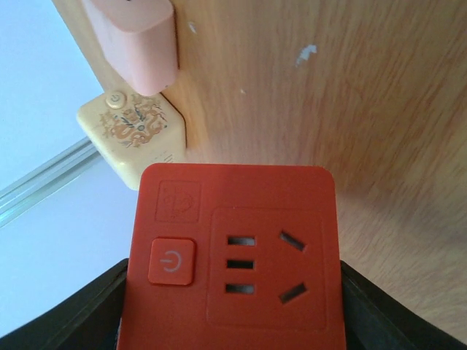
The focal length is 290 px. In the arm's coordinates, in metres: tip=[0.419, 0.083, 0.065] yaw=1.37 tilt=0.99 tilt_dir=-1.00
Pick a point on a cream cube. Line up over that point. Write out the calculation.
Cream cube: at (130, 135)
Spot straight below the gripper: (336, 177)
Offset right in the picture ~ -0.116 m
Offset up in the picture ~ -0.052 m (measured in the arm's xy plane; from this camera angle, the point appears above the landing spot)
Picture right, in the arm's axes = (cos(yaw), sin(yaw)) = (cos(1.37), sin(1.37)) = (0.199, 0.980)
Picture up, in the arm's axes = (-sin(yaw), cos(yaw)) = (-0.980, 0.199)
Move = offset right * picture right + offset up * picture up = -0.116 * (0.199, 0.980) + (-0.052) * (-0.980, 0.199) = (0.028, -0.124) m
New position = tip + move = (0.419, 0.083) + (0.028, -0.124) = (0.447, -0.041) m
Length of the move = sqrt(0.028**2 + (-0.124)**2) = 0.127 m
Lined up already (within 0.02 m)? 0.127 >= 0.02, so no
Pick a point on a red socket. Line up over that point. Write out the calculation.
Red socket: at (233, 240)
Spot straight below the gripper: (336, 177)
Offset right in the picture ~ -0.004 m
Offset up in the picture ~ 0.021 m (measured in the arm's xy plane; from this camera angle, the point appears below the landing spot)
Picture right, in the arm's axes = (cos(yaw), sin(yaw)) = (cos(1.37), sin(1.37)) = (0.199, 0.980)
Picture up, in the arm's axes = (-sin(yaw), cos(yaw)) = (-0.980, 0.199)
Move = offset right * picture right + offset up * picture up = -0.004 * (0.199, 0.980) + 0.021 * (-0.980, 0.199) = (-0.021, 0.000) m
New position = tip + move = (0.419, 0.083) + (-0.021, 0.000) = (0.398, 0.083) m
Length of the move = sqrt((-0.021)**2 + 0.000**2) = 0.021 m
Lined up already (within 0.02 m)? 0.021 >= 0.02, so no
